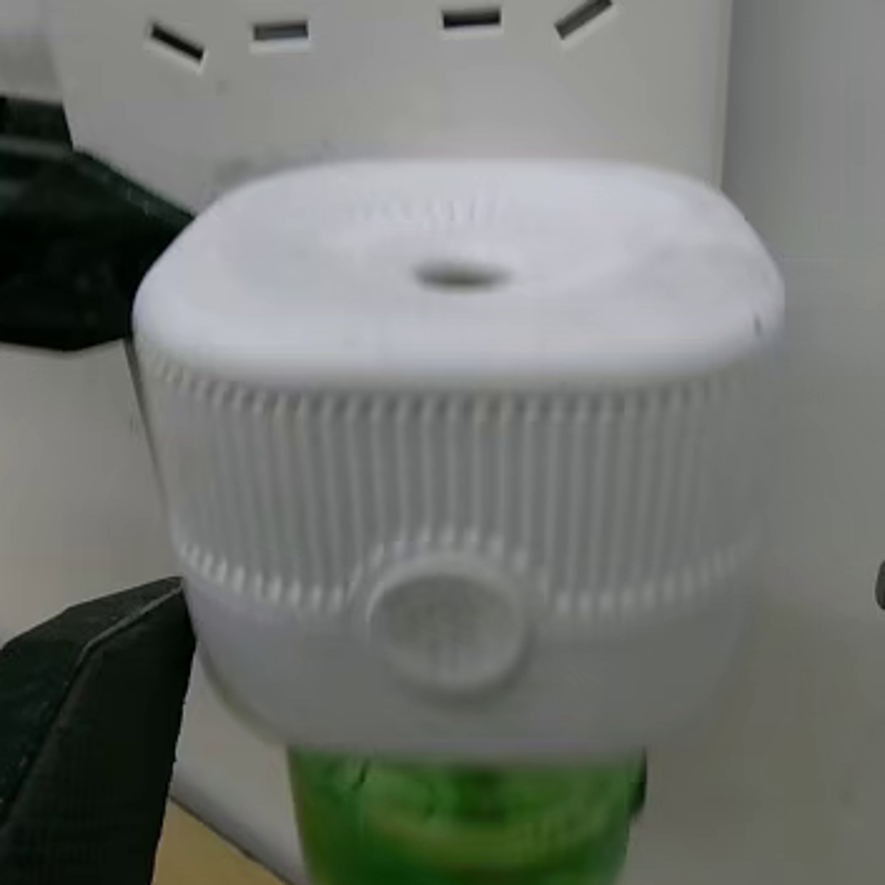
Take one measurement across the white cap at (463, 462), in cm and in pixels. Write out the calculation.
Real size ≈ 5.1 cm
Endpoints: (159, 462), (760, 462)
Apparent size = 760 − 159 = 601 px
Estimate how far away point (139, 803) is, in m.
0.079
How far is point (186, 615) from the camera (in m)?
0.090
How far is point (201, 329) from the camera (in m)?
0.077
